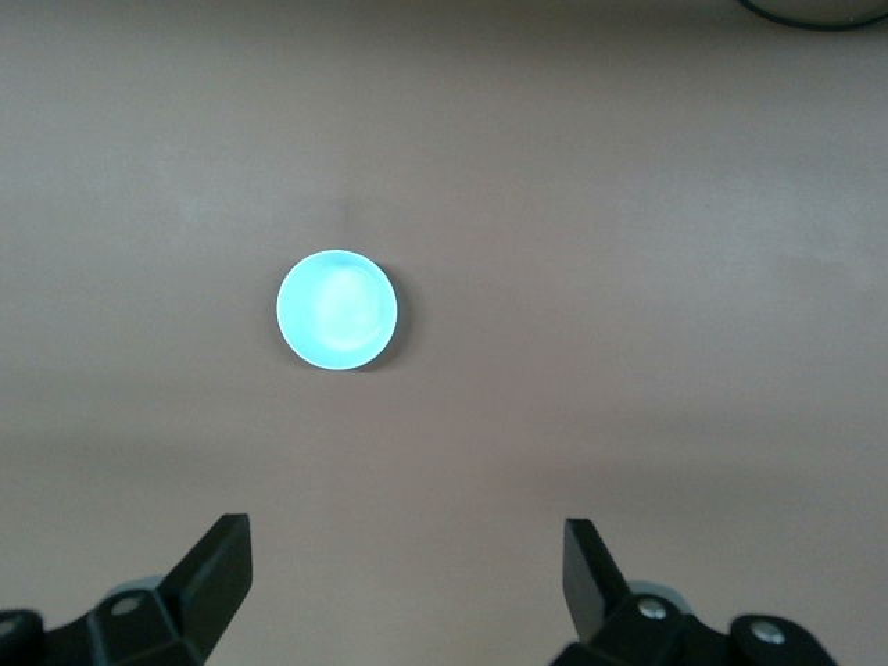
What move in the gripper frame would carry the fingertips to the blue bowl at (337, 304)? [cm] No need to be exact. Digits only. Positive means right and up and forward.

(-10, 4, 42)

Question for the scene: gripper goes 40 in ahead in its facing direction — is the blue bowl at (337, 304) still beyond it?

No

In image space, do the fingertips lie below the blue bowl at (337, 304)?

Yes

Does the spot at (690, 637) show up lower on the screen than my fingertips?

Yes

